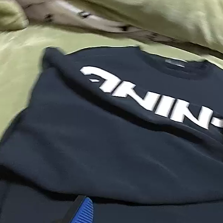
The z-distance from the camera to the dark navy sweatshirt seen at [135, 151] is 0.254 meters.
The real-world distance between the dark navy sweatshirt seen at [135, 151] and the point at [124, 39] is approximately 0.333 meters.
The scene depth at the point at [191, 24] is 0.453 meters.
Ranking the point at [70, 75] and the point at [211, 220] by depth, the farther comes out as the point at [70, 75].
In this photo, of the point at [137, 59] and the point at [122, 209], the one closer to the camera is the point at [122, 209].
The distance between the lens and the point at [124, 39] is 0.502 meters.
The point at [211, 220] lies at a distance from the point at [137, 59] of about 0.319 meters.
